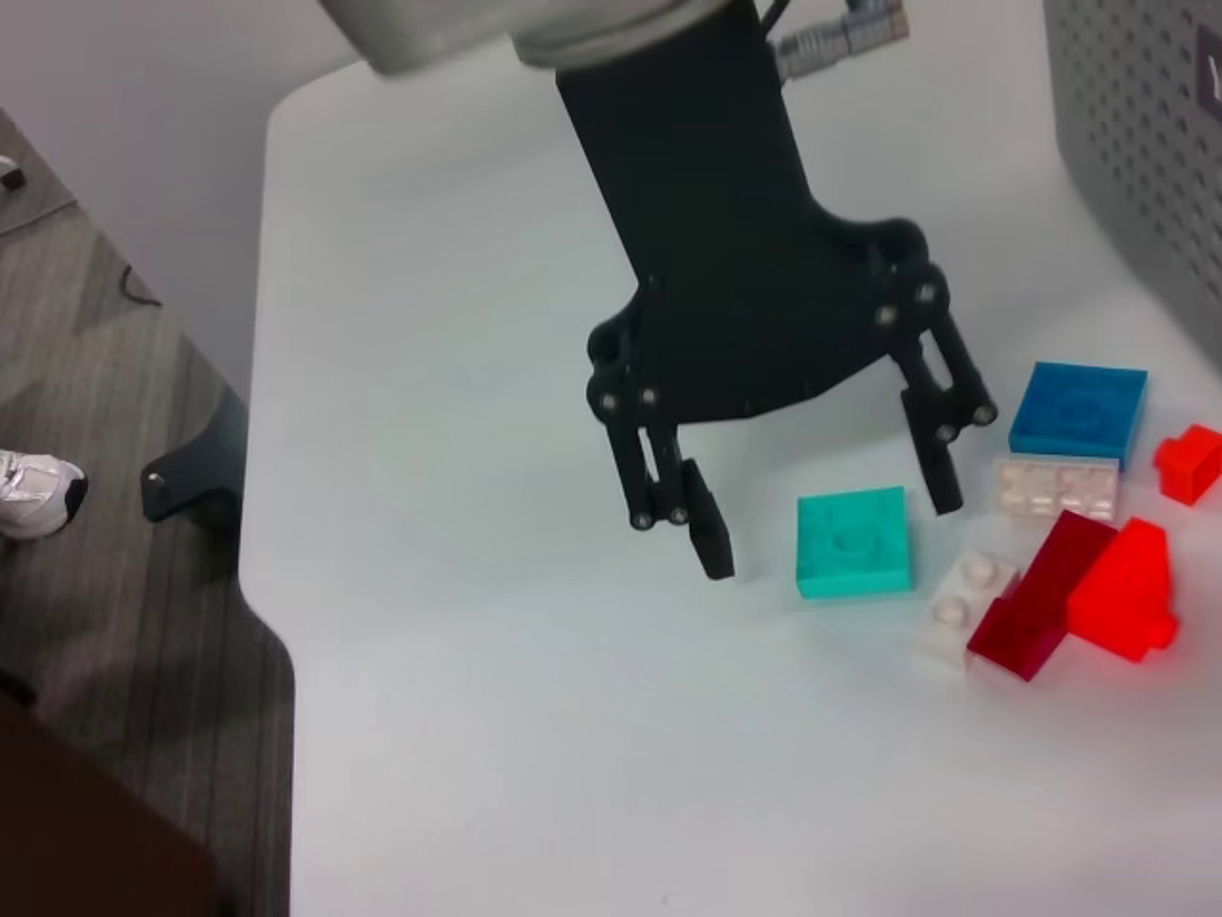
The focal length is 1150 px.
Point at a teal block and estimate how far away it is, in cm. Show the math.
Pixel: (854, 543)
Opposite edges: (794, 546), (909, 539)
Size in the image = sqrt((909 - 794)^2 + (546 - 539)^2) = 115 px
Physical size ≈ 3.3 cm
Distance = focal length * physical size / size in the image = 1150 * 3.3 / 115 = 33.0 cm
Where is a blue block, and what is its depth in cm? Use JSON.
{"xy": [1079, 407], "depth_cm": 33.7}
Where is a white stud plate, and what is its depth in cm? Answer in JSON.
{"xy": [961, 604], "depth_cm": 31.5}
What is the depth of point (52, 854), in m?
0.947
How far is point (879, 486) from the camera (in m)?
0.356
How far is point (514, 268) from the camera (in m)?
0.490
